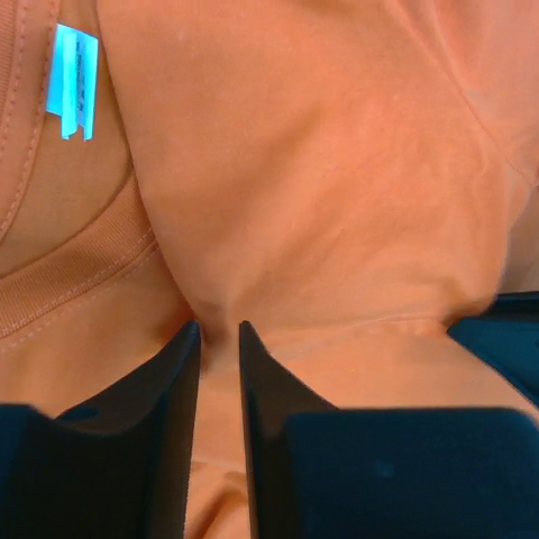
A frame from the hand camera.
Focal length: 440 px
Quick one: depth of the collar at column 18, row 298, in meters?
around 0.153 meters
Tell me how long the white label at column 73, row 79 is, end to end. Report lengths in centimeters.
around 3.1 centimeters
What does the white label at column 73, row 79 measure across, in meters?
around 0.014 meters
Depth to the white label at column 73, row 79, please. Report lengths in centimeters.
around 13.3 centimeters
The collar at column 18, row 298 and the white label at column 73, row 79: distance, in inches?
around 3.0 inches
